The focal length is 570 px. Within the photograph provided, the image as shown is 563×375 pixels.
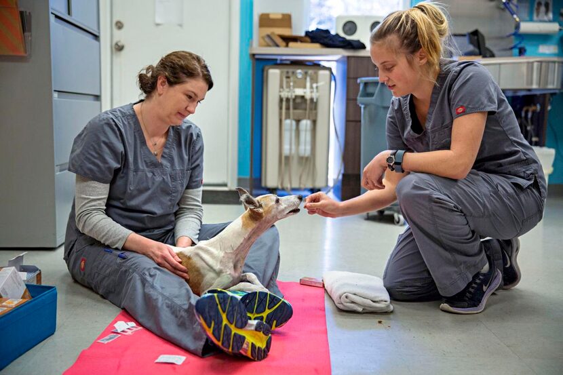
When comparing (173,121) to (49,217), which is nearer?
(173,121)

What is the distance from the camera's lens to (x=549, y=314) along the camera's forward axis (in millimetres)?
1904

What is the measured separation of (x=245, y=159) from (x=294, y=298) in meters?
2.91

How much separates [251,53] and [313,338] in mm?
3034

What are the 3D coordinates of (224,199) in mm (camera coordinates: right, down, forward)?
(-426, 92, 4281)

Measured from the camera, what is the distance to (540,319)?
6.09ft

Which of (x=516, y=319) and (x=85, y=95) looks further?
(x=85, y=95)

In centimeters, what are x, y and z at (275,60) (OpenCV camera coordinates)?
(-5, -106, 474)

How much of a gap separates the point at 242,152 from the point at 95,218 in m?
2.97

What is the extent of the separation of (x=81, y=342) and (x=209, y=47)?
3061mm

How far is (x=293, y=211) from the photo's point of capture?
5.82 ft

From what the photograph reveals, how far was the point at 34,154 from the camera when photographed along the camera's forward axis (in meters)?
2.50

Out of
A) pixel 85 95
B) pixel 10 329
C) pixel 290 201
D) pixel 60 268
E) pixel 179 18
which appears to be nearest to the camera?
pixel 10 329

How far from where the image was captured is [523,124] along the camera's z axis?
4.73 m

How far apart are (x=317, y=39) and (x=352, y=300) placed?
287cm

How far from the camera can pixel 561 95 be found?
16.2 feet

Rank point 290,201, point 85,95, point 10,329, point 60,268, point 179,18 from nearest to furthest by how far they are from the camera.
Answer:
point 10,329, point 290,201, point 60,268, point 85,95, point 179,18

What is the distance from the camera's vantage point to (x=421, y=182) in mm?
1816

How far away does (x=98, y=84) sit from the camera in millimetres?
3107

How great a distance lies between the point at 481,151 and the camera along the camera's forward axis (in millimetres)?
1895

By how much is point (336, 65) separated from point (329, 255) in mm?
2571

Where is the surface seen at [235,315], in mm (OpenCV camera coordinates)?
(-108, 298, 1324)

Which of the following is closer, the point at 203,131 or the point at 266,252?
the point at 266,252
